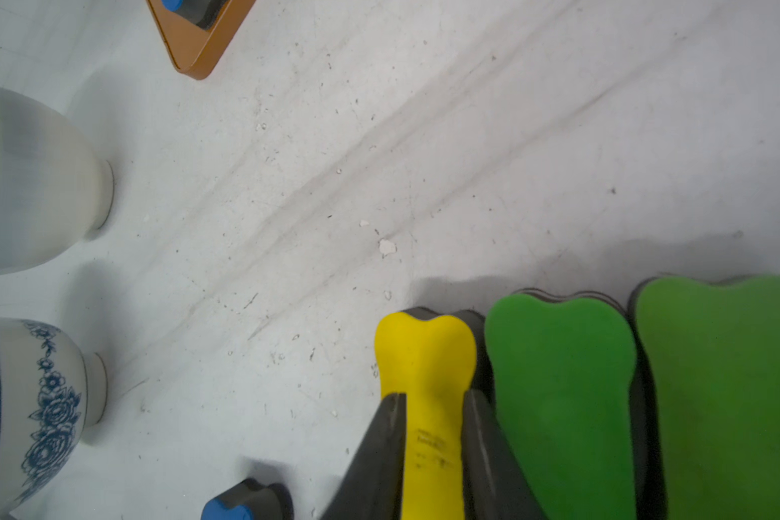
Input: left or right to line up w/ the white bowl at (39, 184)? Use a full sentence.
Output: The lateral correction needed for the white bowl at (39, 184) is to the left.
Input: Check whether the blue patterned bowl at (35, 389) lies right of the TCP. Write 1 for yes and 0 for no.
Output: 0
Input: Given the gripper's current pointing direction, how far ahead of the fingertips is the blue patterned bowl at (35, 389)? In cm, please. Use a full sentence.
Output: The forward offset of the blue patterned bowl at (35, 389) from the gripper's fingertips along the gripper's axis is 7 centimetres.
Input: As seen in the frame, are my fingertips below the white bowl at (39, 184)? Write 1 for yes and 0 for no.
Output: 1.
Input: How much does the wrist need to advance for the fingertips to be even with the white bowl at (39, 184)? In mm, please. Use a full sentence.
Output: Moving straight along its axis, the tool tip reaches the level of the white bowl at (39, 184) after 132 millimetres.
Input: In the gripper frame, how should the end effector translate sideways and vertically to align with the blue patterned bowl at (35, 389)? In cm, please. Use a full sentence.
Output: The sideways and vertical offset from the gripper's axis to the blue patterned bowl at (35, 389) is 23 centimetres to the left and 8 centimetres down.
